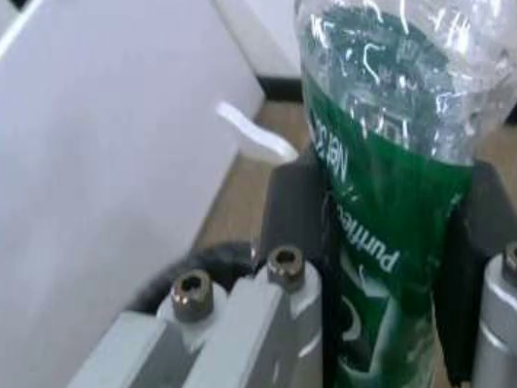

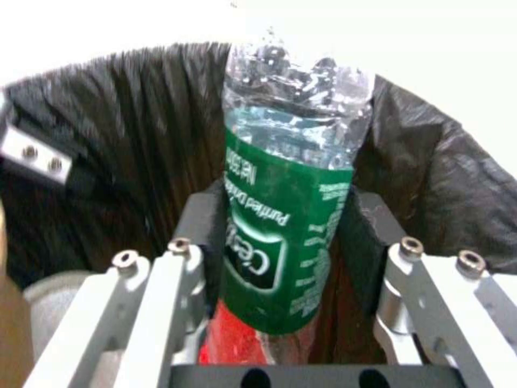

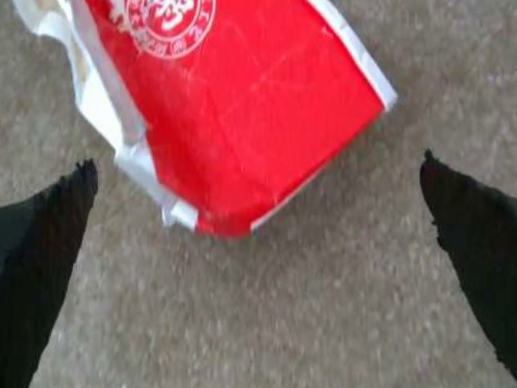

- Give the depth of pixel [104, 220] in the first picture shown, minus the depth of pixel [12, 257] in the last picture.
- 71.4 centimeters.
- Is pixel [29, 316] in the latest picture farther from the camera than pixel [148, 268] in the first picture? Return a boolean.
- False
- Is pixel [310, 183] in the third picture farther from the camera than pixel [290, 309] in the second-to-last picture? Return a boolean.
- True
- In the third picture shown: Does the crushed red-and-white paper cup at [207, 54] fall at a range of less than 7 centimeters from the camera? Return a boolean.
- False
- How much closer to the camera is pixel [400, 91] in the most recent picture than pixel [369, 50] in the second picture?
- 28.8 centimeters.
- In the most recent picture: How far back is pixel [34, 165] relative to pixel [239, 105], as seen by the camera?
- About 3.7 centimeters.
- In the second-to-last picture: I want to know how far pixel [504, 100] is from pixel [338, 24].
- About 28.4 centimeters.
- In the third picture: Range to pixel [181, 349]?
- About 18.7 centimeters.
